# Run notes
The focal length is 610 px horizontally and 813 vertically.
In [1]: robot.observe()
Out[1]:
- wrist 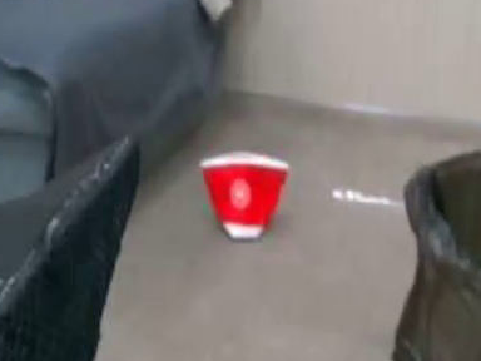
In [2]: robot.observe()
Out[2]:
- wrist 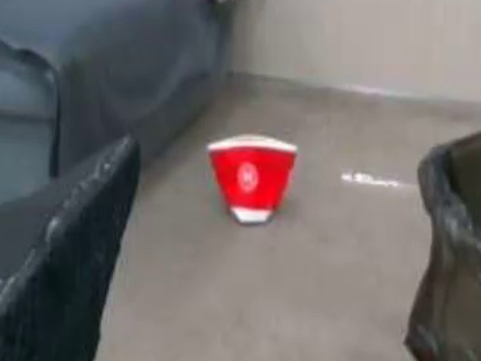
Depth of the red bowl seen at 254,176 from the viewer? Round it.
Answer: 104 centimetres.
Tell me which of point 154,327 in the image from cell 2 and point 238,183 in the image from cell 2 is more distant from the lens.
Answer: Point 238,183 in the image from cell 2.
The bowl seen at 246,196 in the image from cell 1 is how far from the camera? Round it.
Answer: 106 centimetres.
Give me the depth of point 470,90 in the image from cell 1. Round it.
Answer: 148 centimetres.
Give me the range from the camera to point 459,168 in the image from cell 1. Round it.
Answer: 66 centimetres.
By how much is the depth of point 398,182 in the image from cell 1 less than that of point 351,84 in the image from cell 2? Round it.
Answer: 31 centimetres.
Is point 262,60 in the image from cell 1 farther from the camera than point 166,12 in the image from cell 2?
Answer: Yep.
